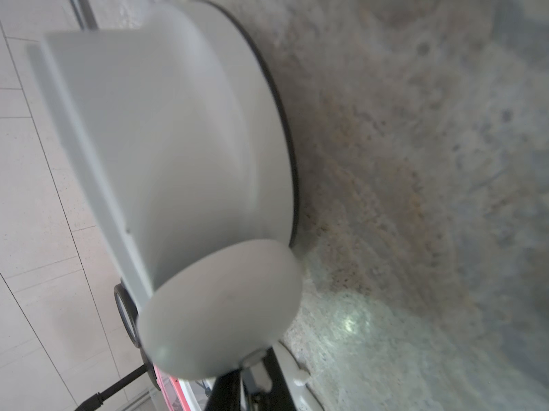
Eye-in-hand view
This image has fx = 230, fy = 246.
1. Range to pixel (173, 141)? Answer in centimeters.
6.3 cm
2. Range to pixel (412, 165)? Answer in centimeters.
7.3 cm
3. Range to pixel (242, 160)? Answer in centimeters.
7.1 cm
4. Range to pixel (380, 140)? Answer in centimeters.
7.7 cm
5. Range to pixel (56, 279)? Answer in centimeters.
44.5 cm
6. Range to pixel (317, 140)? Answer in centimeters.
9.1 cm
7. Measure how far pixel (380, 140) and pixel (242, 160) are from each other. Answer in centimeters.
4.4 cm
8. What's the camera depth reading for pixel (446, 327)? Answer in centimeters.
7.6 cm
